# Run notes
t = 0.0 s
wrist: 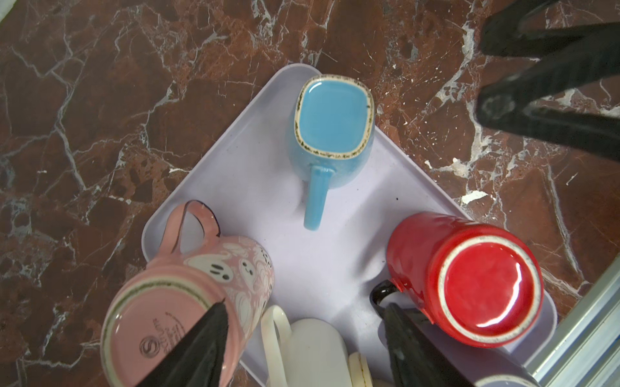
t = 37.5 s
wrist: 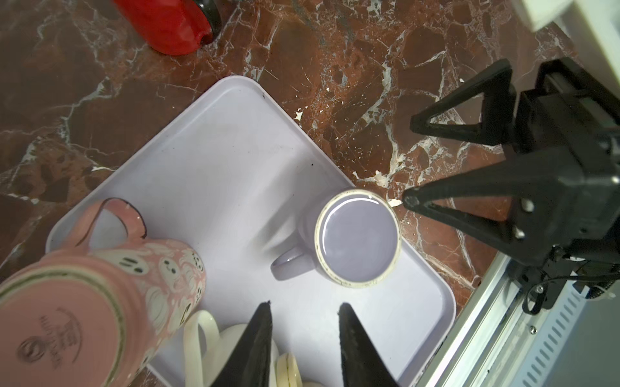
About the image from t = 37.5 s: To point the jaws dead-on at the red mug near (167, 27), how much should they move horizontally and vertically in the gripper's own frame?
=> 5.4 inches to the left and 5.1 inches up to line up with the red mug near (167, 27).
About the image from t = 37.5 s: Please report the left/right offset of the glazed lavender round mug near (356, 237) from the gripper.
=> For the glazed lavender round mug near (356, 237): 1.6 inches to the right.
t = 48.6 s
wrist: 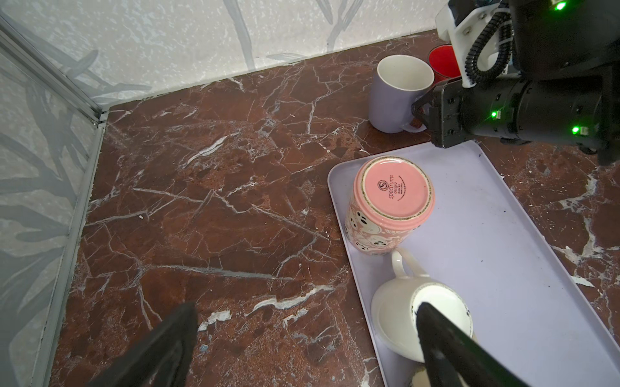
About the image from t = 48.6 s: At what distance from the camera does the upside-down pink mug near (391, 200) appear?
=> Roughly 9.1 inches.
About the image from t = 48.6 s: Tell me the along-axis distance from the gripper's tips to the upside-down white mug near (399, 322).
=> Roughly 2.8 inches.
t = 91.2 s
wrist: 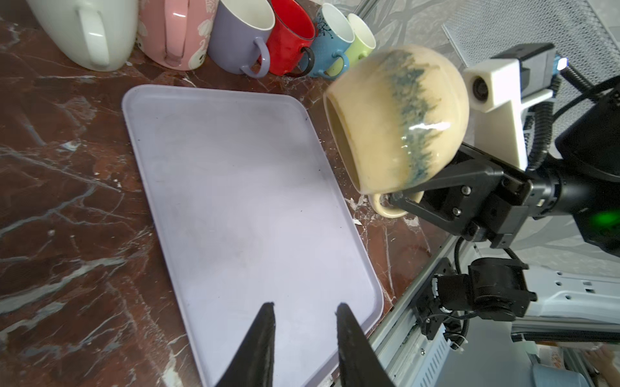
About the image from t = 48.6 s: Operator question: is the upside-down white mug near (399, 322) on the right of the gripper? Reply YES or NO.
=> YES
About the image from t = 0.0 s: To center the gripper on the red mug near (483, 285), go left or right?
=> Should be right.
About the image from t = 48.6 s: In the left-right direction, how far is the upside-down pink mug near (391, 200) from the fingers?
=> Maybe 3.5 inches to the right.
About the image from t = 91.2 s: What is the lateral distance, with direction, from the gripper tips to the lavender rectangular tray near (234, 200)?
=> Around 3.6 inches to the left.
